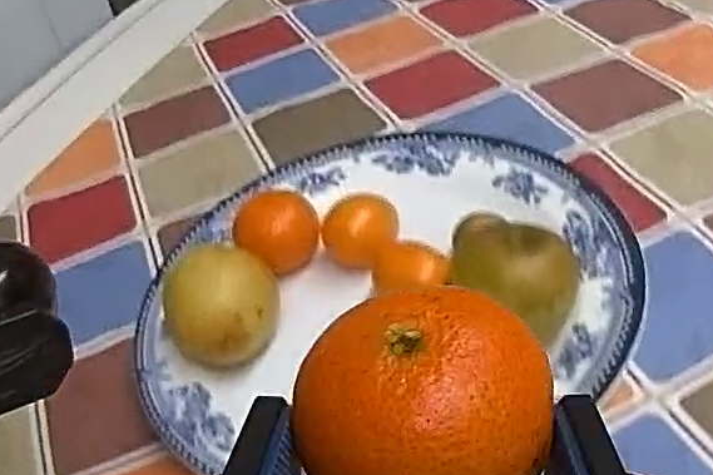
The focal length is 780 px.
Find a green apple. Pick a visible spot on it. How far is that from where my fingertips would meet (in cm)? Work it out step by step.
Where the fingertips would meet: pixel (428, 423), depth ≈ 12.9 cm
Green apple: pixel (516, 266), depth ≈ 27.5 cm
Forward = object depth - fingertip depth = 27.5 - 12.9 = 14.6 cm
Right of the fingertips ≈ 3.3 cm
Down from the fingertips ≈ -1.6 cm
Straight-line distance = √(forward² + right² + down²) = √(14.6² + 3.3² + (-1.6)²) = 15.1 cm
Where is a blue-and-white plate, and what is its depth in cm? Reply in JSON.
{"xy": [604, 243], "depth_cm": 32.2}
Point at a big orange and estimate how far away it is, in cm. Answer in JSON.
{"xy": [426, 411], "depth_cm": 10.1}
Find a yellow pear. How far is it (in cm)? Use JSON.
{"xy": [221, 310], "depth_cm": 28.9}
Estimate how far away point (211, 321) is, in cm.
28.8
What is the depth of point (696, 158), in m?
0.378
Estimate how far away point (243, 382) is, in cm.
30.1
